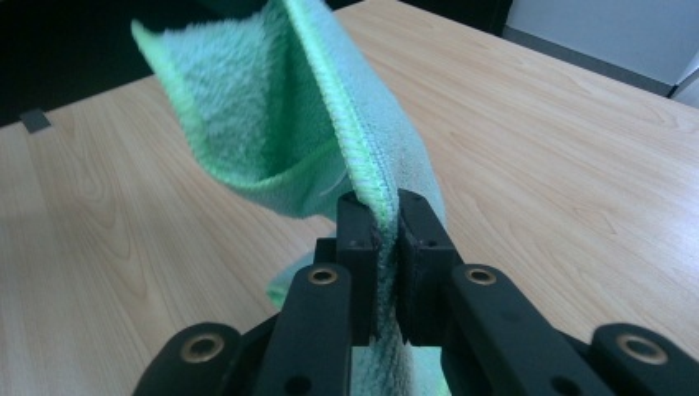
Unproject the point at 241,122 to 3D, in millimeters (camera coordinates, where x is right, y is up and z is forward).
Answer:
(-36, 25, 120)

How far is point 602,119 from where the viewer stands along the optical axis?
353 millimetres

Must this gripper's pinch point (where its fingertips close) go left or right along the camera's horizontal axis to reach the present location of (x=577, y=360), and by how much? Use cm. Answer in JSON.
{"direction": "right", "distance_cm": 2.2}

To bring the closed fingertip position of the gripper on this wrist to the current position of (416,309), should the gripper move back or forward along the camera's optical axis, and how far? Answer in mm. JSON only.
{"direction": "back", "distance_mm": 36}

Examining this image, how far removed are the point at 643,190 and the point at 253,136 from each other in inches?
12.49

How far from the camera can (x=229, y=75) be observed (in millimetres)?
107

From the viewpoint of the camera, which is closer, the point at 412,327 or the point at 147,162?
the point at 412,327

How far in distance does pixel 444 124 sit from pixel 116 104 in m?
0.365

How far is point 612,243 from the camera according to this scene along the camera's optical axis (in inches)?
10.06

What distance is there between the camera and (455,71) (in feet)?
1.394

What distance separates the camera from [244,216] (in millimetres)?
285

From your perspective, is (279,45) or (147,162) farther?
(147,162)

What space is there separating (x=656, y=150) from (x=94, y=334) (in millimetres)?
465

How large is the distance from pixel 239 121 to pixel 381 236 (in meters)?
0.064

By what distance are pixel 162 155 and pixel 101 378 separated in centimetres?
20.1

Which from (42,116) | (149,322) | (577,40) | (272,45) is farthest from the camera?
(577,40)

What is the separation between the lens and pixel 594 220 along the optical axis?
0.270m

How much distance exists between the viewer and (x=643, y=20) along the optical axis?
1.323 metres

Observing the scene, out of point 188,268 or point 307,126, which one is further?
point 188,268

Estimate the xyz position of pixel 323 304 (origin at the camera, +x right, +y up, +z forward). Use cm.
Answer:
(-0.4, -1.8, 6.0)

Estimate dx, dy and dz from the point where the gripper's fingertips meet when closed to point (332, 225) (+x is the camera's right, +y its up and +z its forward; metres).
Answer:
(-0.022, -0.015, 0.162)

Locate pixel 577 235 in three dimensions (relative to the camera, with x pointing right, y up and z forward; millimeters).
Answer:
(168, -28, 261)

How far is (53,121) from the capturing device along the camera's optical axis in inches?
15.32

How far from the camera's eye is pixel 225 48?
10.3cm

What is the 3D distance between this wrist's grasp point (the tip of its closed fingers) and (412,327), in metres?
0.041

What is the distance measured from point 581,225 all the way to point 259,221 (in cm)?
24.4

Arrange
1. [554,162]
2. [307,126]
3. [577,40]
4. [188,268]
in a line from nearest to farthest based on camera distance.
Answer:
1. [307,126]
2. [188,268]
3. [554,162]
4. [577,40]
